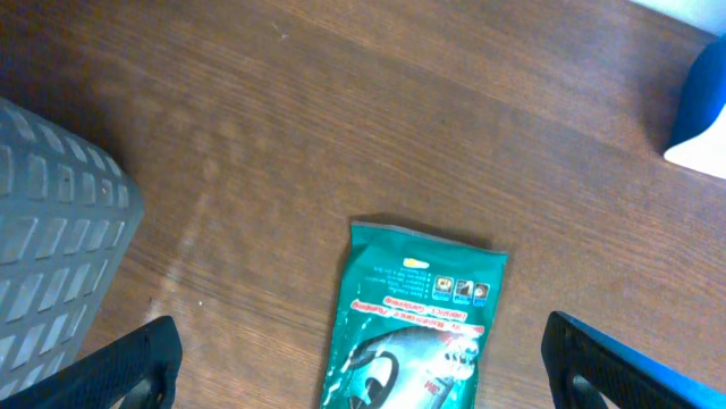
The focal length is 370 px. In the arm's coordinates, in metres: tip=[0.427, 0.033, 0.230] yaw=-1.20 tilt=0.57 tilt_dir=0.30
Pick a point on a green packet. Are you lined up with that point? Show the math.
Green packet: pixel (422, 280)
Where the gripper would land: (350, 271)
Gap right in the image ≈ 0.062 m
Gap up in the image ≈ -0.006 m
Image right, in the arm's axes = (cos(yaw), sin(yaw)) = (cos(-1.20), sin(-1.20)) = (0.362, -0.932)
Image up, in the arm's axes = (-sin(yaw), cos(yaw)) = (0.932, 0.362)
Move = gap right × image right + gap up × image up = 0.062 × (0.362, -0.932) + (-0.006) × (0.932, 0.362) = (0.017, -0.060) m
Target = tip + move = (0.427, 0.033) + (0.017, -0.060) = (0.444, -0.027) m
Distance to move = √(0.017² + (-0.060)²) = 0.062 m
Lined up (within 0.02 m)? 0.062 ≥ 0.02, so no
